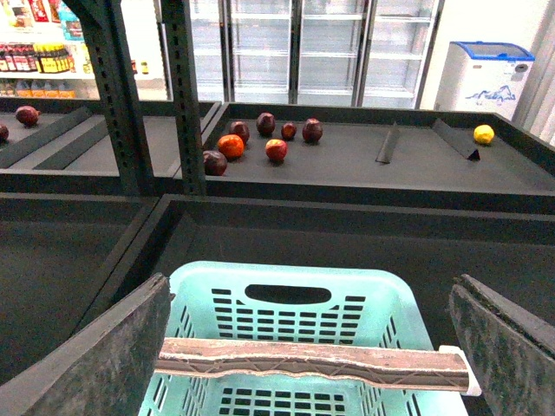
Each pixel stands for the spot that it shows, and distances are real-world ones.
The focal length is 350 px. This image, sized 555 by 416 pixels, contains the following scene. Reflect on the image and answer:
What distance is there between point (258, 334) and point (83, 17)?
2.026 feet

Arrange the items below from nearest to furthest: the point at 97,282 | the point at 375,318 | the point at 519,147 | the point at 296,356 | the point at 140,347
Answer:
the point at 140,347 < the point at 296,356 < the point at 375,318 < the point at 97,282 < the point at 519,147

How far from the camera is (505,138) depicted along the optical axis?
1.370 metres

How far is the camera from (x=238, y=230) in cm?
81.9

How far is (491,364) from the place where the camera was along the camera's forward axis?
0.269 feet

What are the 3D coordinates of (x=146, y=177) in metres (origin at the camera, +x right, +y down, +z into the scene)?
(-0.321, -0.088, 0.852)

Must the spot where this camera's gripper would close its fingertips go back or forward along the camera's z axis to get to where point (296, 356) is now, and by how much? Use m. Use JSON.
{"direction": "forward", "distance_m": 0.112}

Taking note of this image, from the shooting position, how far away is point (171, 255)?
69.6 centimetres

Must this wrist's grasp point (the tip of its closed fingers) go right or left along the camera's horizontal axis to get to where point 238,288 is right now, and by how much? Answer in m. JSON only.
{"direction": "left", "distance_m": 0.058}

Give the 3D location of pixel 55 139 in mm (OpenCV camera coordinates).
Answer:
(-868, -285, 1341)

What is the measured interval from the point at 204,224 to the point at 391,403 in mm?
571

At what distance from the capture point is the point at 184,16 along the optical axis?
2.014 feet

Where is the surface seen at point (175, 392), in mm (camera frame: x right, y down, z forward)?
(-106, 187, 359)

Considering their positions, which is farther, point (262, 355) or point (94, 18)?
point (94, 18)

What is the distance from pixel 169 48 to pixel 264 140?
70.7cm

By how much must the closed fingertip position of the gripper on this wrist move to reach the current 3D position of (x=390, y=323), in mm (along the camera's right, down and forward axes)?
(131, 115, 322)

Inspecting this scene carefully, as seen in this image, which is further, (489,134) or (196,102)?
(489,134)

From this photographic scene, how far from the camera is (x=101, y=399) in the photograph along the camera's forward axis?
2.72 inches

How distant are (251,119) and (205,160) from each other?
57.9 centimetres

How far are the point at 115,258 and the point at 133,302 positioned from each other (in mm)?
609

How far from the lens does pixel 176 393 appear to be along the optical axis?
361mm

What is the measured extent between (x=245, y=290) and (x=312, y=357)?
24.8 centimetres

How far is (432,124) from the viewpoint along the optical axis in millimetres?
1510

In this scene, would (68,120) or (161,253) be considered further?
(68,120)

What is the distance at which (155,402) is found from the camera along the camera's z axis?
0.326 metres

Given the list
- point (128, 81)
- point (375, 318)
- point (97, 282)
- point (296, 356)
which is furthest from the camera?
point (128, 81)

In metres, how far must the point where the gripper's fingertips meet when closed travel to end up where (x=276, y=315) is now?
0.380
